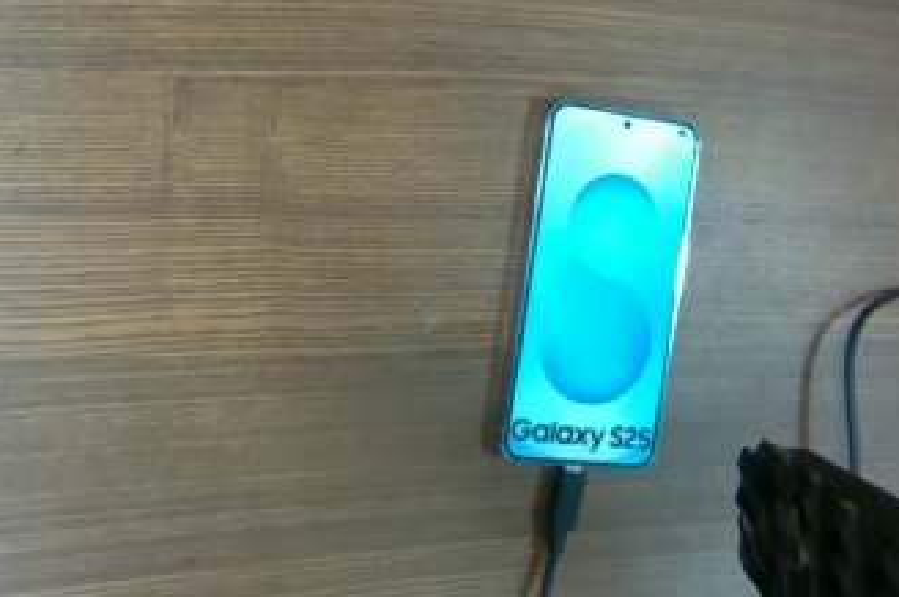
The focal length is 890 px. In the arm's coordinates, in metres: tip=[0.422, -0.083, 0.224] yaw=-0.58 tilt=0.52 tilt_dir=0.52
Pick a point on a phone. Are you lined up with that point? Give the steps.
Phone: at (607, 261)
Spot straight below the gripper: (179, 266)
Offset right in the picture: about 0.172 m
Offset up in the picture: about 0.000 m
Picture right, in the arm's axes = (cos(yaw), sin(yaw)) = (cos(-0.58), sin(-0.58)) = (0.836, -0.548)
Picture up, in the arm's axes = (-sin(yaw), cos(yaw)) = (0.548, 0.836)
Move = offset right * picture right + offset up * picture up = 0.172 * (0.836, -0.548) + 0.000 * (0.548, 0.836) = (0.144, -0.094) m
Goal = tip + move = (0.422, -0.083) + (0.144, -0.094) = (0.566, -0.177) m
Length of the move = sqrt(0.144^2 + (-0.094)^2) = 0.172 m
Lined up (within 0.02 m)? 0.172 >= 0.02, so no
